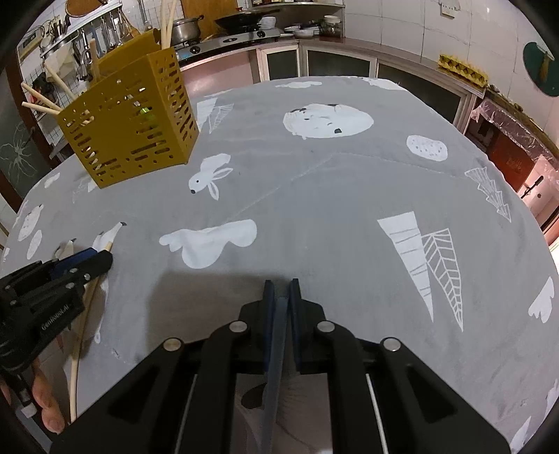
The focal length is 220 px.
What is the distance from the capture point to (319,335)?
75 millimetres

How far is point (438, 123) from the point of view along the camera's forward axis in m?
0.237

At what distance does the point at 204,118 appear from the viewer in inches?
10.43

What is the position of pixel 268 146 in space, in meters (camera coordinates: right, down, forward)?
(-0.012, -0.083, 0.206)

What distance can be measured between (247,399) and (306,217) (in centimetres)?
12.5

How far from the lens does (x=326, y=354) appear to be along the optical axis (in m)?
0.069

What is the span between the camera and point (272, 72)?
3.452 feet

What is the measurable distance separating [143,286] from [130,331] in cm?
3.6

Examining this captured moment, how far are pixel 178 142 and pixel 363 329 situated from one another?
0.229m

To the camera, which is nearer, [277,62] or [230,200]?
[230,200]

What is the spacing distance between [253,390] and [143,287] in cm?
10.4

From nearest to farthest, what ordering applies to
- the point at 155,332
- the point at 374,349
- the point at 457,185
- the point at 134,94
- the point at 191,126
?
the point at 374,349, the point at 155,332, the point at 134,94, the point at 457,185, the point at 191,126

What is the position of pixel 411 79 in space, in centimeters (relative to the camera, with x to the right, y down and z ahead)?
(62.3, -71.6, 69.3)

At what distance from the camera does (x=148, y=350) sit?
0.104 metres

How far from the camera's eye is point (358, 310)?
112 millimetres

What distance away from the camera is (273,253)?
139 millimetres

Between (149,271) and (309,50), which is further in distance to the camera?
(309,50)
